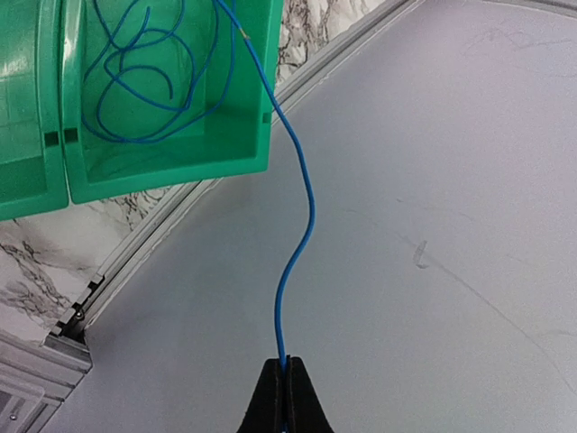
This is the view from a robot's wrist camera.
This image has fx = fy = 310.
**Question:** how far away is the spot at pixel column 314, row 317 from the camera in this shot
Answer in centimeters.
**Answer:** Its depth is about 19.5 centimeters.

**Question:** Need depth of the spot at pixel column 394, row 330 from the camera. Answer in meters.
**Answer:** 0.166 meters or so.

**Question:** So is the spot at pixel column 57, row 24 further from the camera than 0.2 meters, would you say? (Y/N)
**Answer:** N

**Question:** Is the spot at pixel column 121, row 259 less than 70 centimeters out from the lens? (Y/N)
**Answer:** Y

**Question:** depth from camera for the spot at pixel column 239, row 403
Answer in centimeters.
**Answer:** Its depth is about 17.7 centimeters.

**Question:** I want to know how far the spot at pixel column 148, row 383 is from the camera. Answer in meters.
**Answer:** The spot at pixel column 148, row 383 sits about 0.216 meters away.

